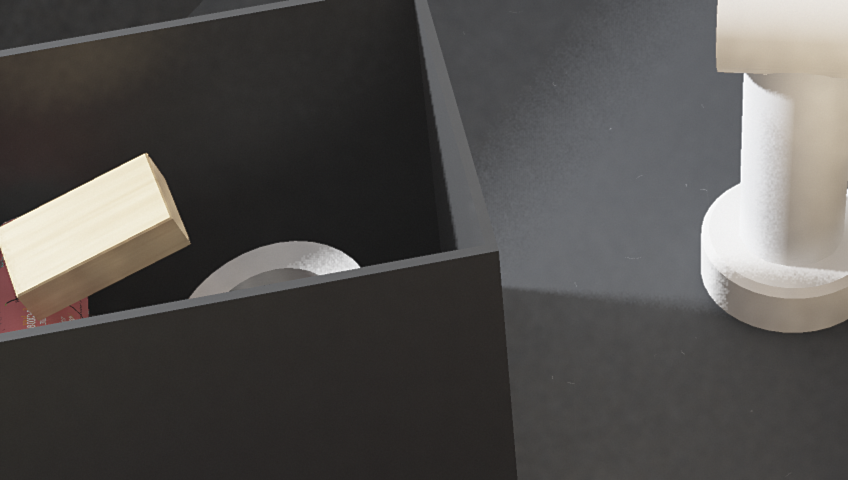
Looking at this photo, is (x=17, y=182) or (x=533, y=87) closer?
(x=17, y=182)

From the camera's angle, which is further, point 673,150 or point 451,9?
point 451,9

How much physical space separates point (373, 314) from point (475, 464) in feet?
0.399

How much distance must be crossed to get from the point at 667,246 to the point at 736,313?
2.82 inches

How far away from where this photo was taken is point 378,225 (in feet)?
3.865

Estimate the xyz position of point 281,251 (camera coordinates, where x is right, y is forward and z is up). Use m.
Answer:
(-0.073, 1.094, -0.006)

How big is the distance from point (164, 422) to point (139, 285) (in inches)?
8.69

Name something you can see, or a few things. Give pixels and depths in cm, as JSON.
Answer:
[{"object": "block", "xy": [92, 237], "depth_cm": 101.5}]

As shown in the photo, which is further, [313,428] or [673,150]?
[673,150]

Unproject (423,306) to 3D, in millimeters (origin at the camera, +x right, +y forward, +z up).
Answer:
(0, 946, -29)

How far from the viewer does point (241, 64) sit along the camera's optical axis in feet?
3.556

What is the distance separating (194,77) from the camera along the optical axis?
108.4cm

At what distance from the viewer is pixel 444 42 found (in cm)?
138.0

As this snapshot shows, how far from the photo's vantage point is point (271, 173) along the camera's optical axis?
1138 millimetres

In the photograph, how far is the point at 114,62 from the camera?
106.9 centimetres

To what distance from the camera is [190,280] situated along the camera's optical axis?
46.53 inches

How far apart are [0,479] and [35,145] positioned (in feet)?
0.654

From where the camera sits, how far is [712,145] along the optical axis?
1.290 m
